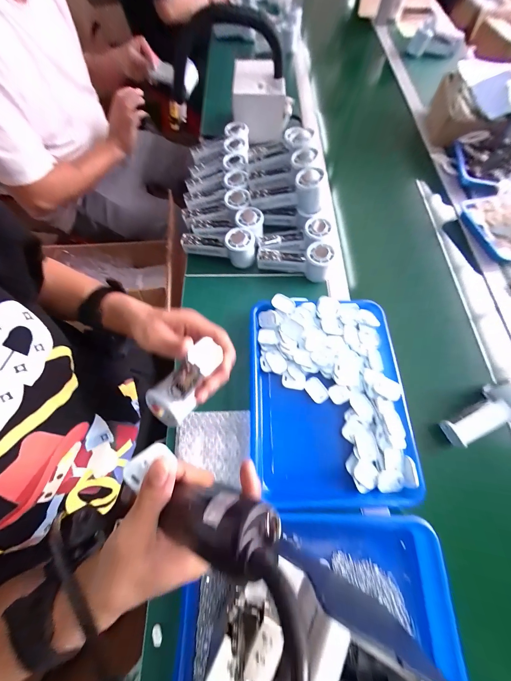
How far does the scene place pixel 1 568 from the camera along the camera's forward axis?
245 mm

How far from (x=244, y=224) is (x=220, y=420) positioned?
38.0 cm

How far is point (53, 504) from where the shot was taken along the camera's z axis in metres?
0.29

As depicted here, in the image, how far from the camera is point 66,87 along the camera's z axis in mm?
624

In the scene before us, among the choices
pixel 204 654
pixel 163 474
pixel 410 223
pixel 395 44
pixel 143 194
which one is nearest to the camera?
pixel 163 474

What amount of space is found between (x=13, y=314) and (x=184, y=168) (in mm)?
1136

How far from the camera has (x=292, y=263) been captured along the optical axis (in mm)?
490

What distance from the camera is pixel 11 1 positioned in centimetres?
46.9

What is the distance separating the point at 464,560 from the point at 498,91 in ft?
3.82

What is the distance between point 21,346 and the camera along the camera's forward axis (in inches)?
8.76

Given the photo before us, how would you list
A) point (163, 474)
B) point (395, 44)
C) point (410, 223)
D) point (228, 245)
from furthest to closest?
point (410, 223), point (395, 44), point (228, 245), point (163, 474)

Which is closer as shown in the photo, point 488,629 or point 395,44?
point 488,629

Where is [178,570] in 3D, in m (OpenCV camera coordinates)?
(-0.056, 0.167, 0.178)

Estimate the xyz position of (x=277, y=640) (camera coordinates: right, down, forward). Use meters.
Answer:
(0.020, 0.280, 0.228)

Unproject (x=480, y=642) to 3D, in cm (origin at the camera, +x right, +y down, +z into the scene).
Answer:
(46.0, 61.6, 50.0)

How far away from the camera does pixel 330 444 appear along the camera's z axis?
39.8 cm

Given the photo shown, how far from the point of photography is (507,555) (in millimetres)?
539

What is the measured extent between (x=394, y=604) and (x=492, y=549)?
1.473ft

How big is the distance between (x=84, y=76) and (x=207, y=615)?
1248mm

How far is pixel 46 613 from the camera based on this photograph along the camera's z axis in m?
0.19

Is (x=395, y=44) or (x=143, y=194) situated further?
(x=395, y=44)

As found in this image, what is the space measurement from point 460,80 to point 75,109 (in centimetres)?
97.5

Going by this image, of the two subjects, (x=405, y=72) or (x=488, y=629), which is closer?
(x=488, y=629)
